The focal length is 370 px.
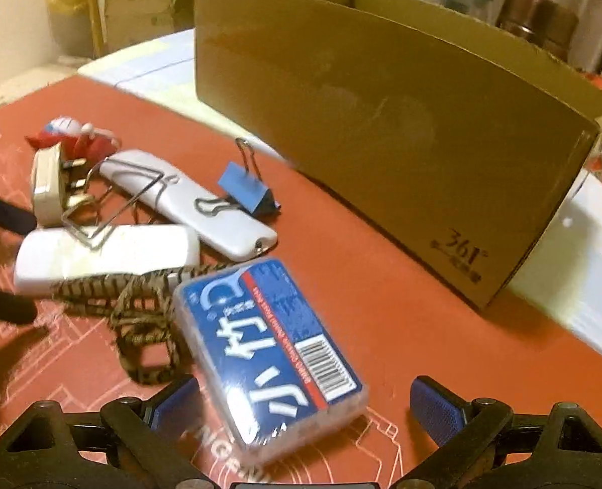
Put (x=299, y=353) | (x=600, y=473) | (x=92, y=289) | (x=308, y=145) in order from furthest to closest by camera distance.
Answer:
1. (x=308, y=145)
2. (x=92, y=289)
3. (x=299, y=353)
4. (x=600, y=473)

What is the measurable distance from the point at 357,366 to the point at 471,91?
0.473ft

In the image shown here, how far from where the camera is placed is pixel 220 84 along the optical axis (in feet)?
1.044

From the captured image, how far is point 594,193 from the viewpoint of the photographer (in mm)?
355

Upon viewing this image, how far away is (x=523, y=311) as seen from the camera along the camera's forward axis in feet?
0.697

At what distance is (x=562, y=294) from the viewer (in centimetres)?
22.7

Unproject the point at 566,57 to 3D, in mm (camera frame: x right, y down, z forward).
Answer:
(346, -262, 360)

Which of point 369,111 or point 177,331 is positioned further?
point 369,111

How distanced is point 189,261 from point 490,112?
166mm

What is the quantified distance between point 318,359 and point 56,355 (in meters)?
0.133

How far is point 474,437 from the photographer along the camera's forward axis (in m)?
0.068

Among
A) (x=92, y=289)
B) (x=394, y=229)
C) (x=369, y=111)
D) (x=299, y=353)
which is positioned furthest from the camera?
(x=394, y=229)

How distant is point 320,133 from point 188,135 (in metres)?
0.133

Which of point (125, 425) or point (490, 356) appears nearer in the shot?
point (125, 425)

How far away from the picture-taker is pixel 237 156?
0.297 metres

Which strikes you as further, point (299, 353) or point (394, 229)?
point (394, 229)

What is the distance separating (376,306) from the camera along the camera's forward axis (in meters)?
0.203

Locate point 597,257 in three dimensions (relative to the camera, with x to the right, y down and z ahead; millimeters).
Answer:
(272, 2, 266)

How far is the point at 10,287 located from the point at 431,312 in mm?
256

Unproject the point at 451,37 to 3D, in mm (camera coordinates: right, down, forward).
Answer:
(157, -224, 333)

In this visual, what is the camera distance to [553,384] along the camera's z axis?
17.5cm

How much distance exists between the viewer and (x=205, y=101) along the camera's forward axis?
0.353 m

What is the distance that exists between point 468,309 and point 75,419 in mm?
208
